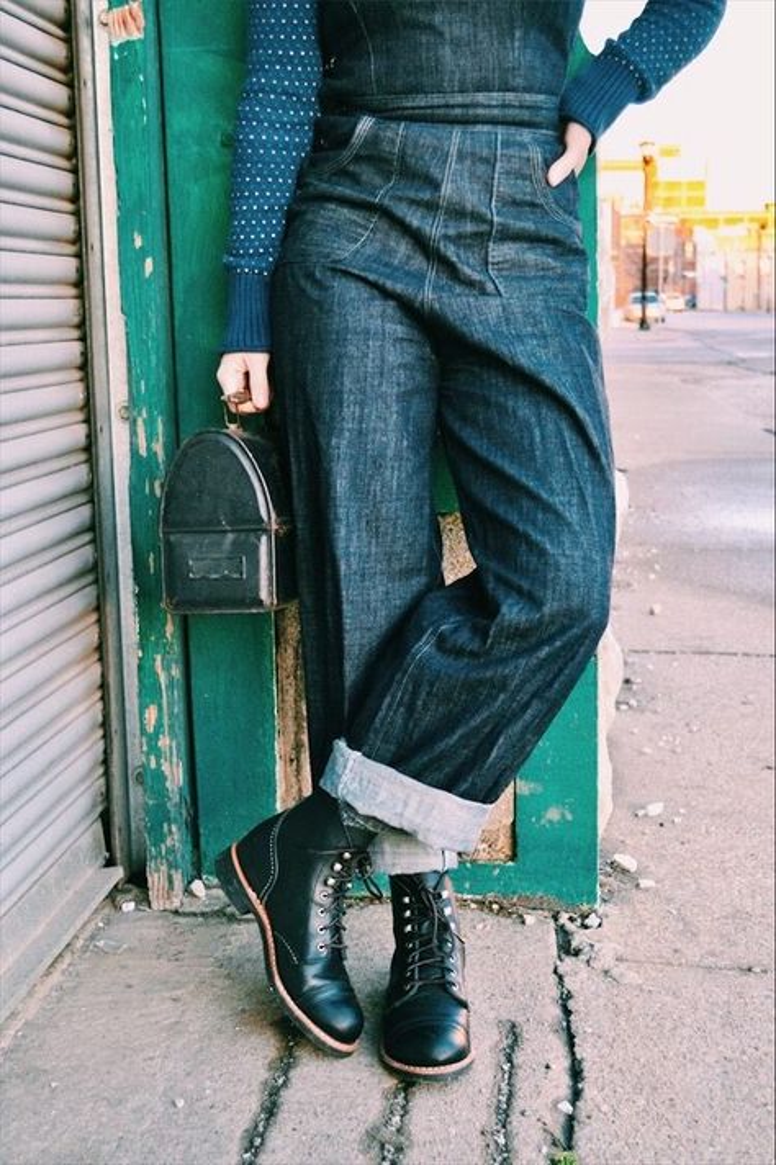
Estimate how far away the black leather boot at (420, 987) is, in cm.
206.3
